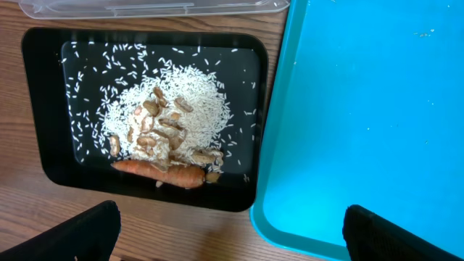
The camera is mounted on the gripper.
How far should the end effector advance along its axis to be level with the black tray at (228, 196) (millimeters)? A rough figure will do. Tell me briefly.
Looks like 156 mm.

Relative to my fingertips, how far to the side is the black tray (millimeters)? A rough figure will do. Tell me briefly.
Roughly 6 mm left for the black tray.

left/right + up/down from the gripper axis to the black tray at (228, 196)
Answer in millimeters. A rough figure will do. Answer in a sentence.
Go 6 mm left and 128 mm down.

